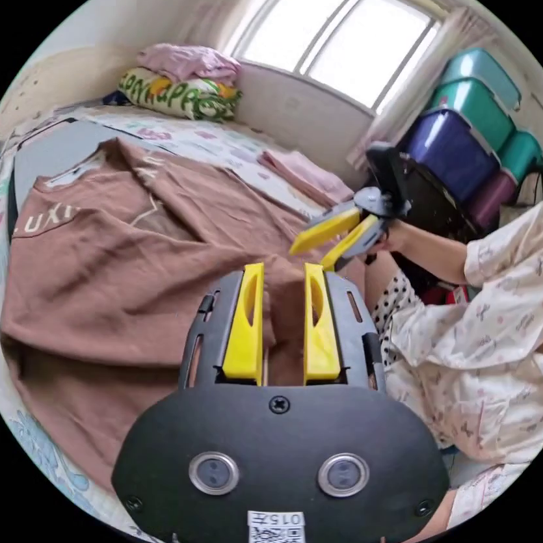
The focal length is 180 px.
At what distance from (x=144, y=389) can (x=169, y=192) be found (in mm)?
371

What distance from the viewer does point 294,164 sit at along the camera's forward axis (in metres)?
0.768

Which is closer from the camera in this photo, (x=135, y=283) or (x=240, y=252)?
(x=135, y=283)

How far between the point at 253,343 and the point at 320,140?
1.665 metres

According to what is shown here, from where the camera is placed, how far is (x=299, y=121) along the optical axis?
3.931ft

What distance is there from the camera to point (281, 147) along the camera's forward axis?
1.248 meters

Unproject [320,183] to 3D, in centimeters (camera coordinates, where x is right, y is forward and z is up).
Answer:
(22.3, 75.6, 40.3)

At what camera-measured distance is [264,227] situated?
0.405 meters

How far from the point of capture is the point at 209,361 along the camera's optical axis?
0.067 metres

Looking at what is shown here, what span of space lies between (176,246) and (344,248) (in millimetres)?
259

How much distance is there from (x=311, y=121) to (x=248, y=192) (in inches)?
50.76

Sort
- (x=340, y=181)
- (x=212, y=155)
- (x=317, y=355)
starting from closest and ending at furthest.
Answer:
(x=317, y=355) < (x=212, y=155) < (x=340, y=181)

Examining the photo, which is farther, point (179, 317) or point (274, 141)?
point (274, 141)

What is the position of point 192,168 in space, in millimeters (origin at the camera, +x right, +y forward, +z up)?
(-228, 444, 288)

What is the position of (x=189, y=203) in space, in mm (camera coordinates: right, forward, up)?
(-176, 352, 141)

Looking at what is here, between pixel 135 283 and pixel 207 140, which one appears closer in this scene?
pixel 135 283

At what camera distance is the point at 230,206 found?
403 mm

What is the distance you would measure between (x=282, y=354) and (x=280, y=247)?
0.217 meters

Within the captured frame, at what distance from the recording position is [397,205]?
0.678ft

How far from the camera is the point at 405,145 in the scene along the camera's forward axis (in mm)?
835

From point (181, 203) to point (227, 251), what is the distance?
0.156 metres

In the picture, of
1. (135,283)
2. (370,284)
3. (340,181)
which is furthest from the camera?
(340,181)

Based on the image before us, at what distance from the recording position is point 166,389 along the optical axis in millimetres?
163
